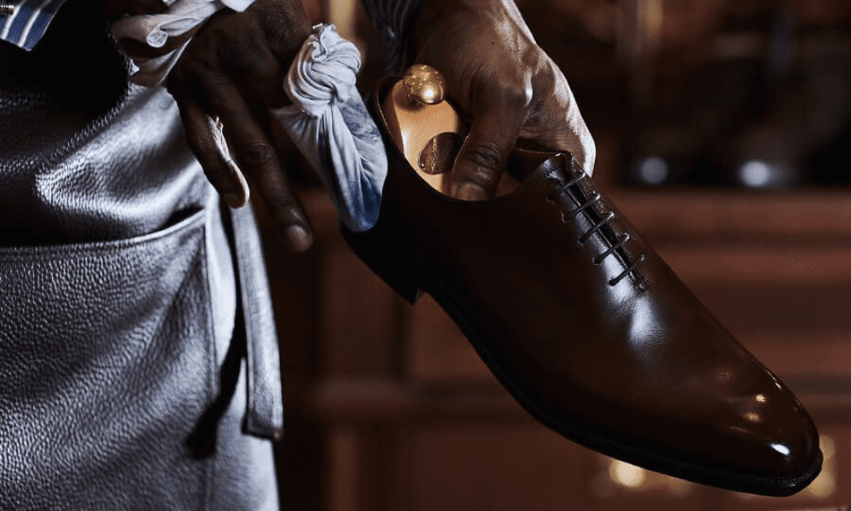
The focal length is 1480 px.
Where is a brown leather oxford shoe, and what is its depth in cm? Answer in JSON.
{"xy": [591, 326], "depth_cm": 79.5}
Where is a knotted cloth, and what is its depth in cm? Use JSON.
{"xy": [336, 125], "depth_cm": 73.8}
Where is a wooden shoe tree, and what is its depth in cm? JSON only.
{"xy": [429, 127], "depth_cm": 81.0}
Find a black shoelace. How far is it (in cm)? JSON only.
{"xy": [596, 226], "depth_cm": 81.5}
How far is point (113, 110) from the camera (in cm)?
83.8
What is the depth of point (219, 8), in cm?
69.3
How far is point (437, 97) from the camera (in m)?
0.795
